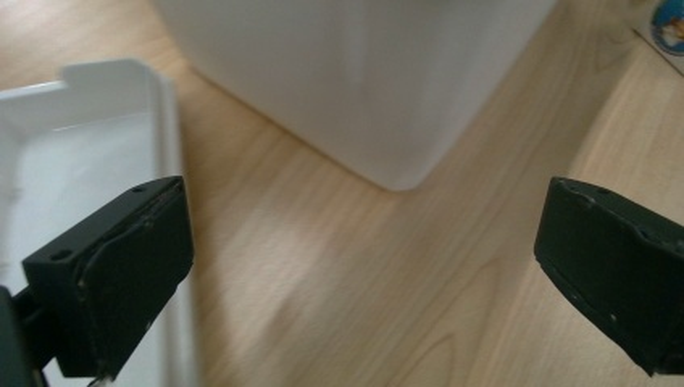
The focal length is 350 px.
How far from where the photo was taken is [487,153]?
179 mm

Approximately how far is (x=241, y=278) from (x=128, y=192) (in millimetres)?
87

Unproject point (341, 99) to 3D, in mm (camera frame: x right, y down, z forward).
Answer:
(0, -34, 127)

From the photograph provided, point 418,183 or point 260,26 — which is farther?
point 418,183

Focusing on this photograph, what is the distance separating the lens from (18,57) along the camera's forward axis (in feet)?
0.69

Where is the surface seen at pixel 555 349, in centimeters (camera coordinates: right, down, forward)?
(8.6, 6.2, 14.0)

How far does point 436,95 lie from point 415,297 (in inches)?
3.35

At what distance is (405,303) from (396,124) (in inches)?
2.96

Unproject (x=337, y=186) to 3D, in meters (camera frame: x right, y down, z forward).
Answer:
(-0.002, -0.004, 0.172)

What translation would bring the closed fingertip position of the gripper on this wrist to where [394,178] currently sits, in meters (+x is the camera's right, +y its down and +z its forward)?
(0.013, -0.009, 0.044)

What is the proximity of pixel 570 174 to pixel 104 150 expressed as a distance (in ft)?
0.78

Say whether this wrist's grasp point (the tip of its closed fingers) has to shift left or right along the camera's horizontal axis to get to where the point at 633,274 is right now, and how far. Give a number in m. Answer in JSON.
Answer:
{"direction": "right", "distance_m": 0.042}

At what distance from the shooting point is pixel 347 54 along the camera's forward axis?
106 millimetres

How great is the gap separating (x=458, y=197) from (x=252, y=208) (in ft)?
0.33

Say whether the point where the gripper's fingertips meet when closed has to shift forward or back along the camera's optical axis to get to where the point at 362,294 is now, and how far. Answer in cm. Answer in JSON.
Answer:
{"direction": "forward", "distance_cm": 3.8}

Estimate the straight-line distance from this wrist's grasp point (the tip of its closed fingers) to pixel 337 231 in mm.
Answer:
54

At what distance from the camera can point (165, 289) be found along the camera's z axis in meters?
0.07

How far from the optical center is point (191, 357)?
0.455ft

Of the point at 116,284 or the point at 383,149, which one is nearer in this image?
the point at 116,284

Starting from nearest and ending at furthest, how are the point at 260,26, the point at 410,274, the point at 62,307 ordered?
the point at 62,307 → the point at 260,26 → the point at 410,274

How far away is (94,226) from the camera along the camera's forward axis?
62mm

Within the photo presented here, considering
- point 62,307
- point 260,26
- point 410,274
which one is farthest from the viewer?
point 410,274

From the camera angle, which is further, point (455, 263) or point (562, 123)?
point (562, 123)

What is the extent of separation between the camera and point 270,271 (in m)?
0.15

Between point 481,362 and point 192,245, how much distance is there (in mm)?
119

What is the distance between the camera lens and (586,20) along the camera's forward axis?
0.734 feet

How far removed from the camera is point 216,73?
18.2cm
